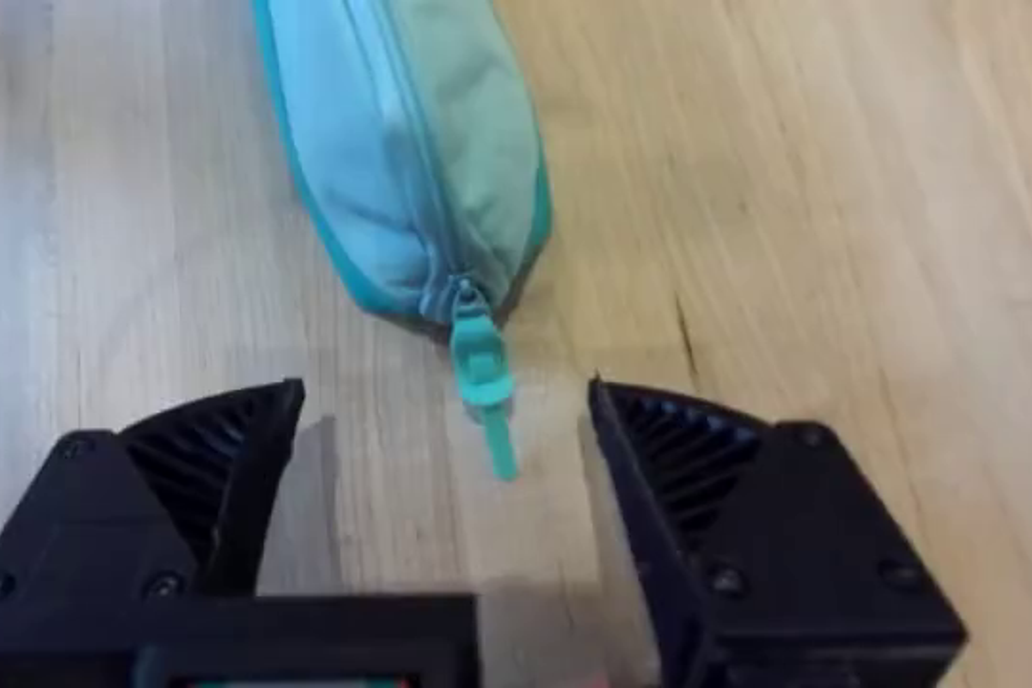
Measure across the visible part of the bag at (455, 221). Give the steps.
Real span ≈ 8.1 cm
Edges: (326, 252), (552, 199)
Apparent span = √((552 - 326)² + (252 - 199)²) = 232 px
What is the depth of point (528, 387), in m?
0.249
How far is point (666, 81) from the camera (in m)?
0.282
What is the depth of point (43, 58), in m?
0.288
